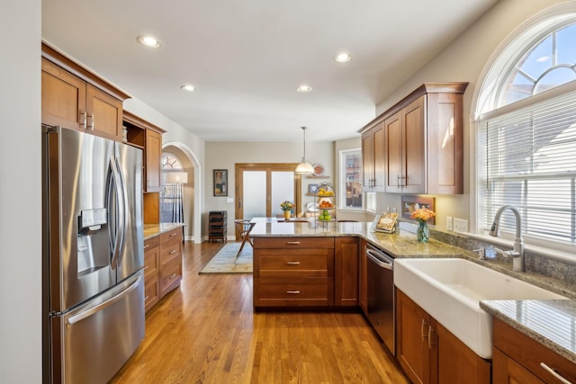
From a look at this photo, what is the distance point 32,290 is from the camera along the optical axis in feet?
4.23

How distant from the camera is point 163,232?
323 cm

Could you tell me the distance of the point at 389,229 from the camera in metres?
2.98

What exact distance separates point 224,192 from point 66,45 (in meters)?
5.08

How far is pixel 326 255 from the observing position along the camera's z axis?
9.66 feet

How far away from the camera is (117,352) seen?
1959 mm

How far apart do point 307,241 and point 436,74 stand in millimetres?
2056

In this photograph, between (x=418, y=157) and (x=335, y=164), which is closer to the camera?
(x=418, y=157)

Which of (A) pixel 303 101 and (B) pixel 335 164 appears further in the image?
(B) pixel 335 164

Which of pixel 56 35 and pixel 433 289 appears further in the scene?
pixel 56 35

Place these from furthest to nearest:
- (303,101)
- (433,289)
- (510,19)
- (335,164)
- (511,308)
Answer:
(335,164) > (303,101) > (510,19) > (433,289) > (511,308)

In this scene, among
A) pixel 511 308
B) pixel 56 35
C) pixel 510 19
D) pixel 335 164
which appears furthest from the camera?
pixel 335 164

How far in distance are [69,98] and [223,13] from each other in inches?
50.1

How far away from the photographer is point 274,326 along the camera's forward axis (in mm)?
2729

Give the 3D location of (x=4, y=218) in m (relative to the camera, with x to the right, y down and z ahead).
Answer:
(-1.18, 0.11, 1.14)

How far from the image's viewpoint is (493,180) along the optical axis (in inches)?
79.0

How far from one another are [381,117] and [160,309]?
335cm

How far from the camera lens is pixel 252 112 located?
4.55 meters

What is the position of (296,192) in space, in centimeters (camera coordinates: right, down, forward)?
(23, 2, 739)

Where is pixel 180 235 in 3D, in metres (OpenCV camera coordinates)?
(-1.50, 0.60, 3.83)

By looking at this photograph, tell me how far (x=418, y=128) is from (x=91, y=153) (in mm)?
2451

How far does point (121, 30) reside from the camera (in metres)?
2.16

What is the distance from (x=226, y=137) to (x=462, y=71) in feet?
17.4
